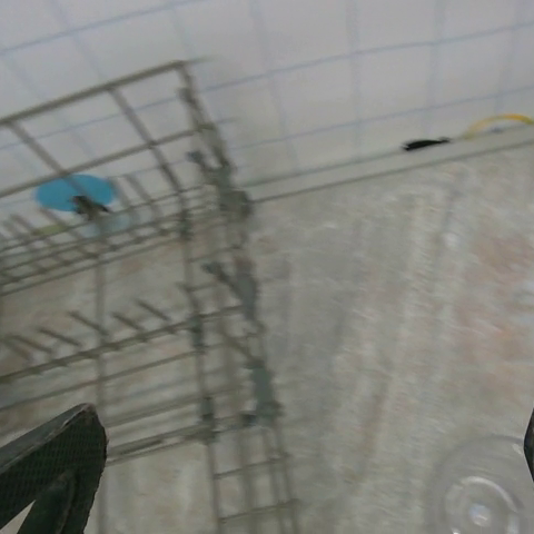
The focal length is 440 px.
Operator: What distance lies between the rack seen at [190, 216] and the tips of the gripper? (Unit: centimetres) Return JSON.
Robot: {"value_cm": 39.5}
